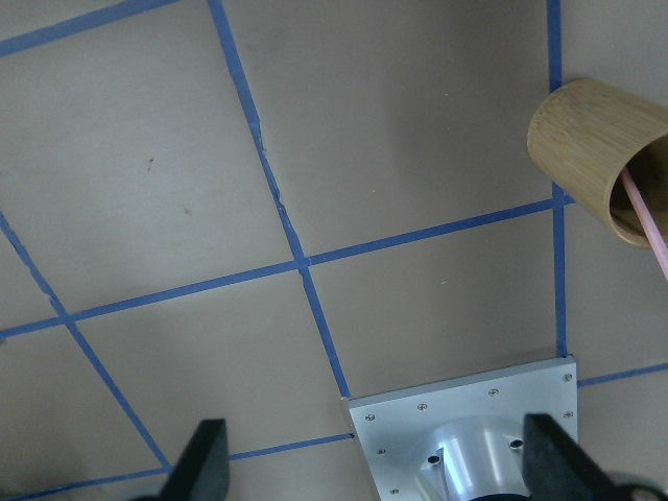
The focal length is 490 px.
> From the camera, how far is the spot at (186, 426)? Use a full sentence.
From the viewpoint of this photo, the spot at (186, 426) is 0.568m away.
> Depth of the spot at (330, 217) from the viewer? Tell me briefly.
Measured from the camera, the spot at (330, 217) is 0.435m away.
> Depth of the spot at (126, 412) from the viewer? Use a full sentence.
As far as I can tell, the spot at (126, 412) is 0.553m from the camera.
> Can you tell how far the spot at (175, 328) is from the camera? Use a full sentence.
The distance between the lens and the spot at (175, 328) is 0.494m.
